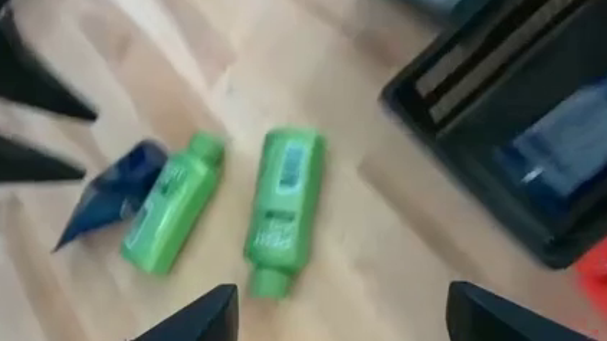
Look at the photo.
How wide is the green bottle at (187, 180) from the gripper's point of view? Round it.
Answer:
To grasp the green bottle at (187, 180), the gripper must open about 3 centimeters.
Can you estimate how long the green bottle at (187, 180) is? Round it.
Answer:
At its longest, the green bottle at (187, 180) measures roughly 10 centimeters.
